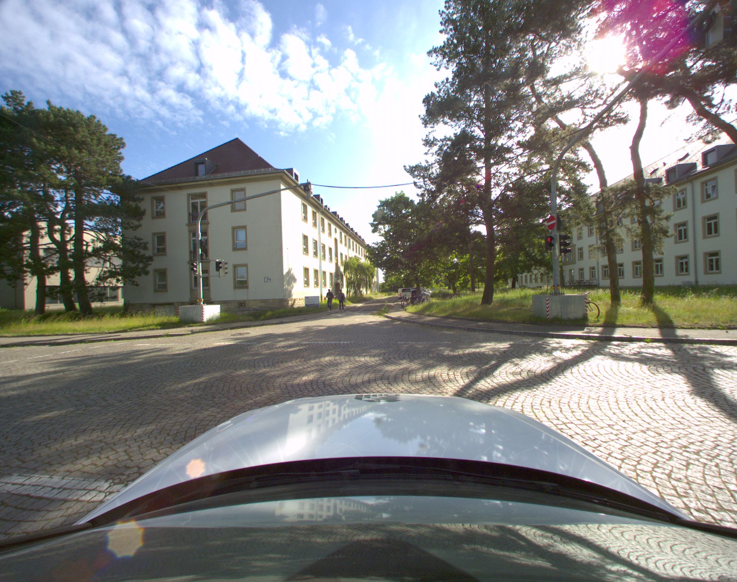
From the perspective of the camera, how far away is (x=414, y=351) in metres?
6.69

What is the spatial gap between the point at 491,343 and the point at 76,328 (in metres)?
18.3

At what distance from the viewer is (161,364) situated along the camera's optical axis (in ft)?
20.7

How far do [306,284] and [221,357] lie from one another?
2370 cm

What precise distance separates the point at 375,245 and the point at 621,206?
22.9m

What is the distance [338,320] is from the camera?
48.2 feet

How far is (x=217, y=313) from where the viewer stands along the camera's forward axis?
15954 mm

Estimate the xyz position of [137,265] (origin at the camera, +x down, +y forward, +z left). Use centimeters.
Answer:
(-204, 2399, 2056)

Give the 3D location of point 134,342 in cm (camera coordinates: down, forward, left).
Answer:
(192, 1006, 872)

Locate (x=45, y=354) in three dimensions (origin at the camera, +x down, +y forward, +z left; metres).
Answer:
(1.90, 8.13, 9.68)

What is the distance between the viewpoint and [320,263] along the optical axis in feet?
112

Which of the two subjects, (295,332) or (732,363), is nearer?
(732,363)

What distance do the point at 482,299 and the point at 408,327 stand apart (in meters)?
9.77

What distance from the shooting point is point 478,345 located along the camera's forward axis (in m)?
7.10

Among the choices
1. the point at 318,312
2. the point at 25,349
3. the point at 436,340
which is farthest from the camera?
the point at 318,312

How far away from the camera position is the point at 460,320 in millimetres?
12631

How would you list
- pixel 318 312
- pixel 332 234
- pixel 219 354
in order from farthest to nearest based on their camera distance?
1. pixel 332 234
2. pixel 318 312
3. pixel 219 354

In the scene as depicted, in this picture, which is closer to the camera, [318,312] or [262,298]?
[318,312]

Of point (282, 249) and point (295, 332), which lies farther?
point (282, 249)

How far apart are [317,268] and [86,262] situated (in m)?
19.0

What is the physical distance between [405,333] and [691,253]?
3754 cm

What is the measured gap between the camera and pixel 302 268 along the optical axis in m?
28.5

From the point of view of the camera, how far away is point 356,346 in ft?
24.5
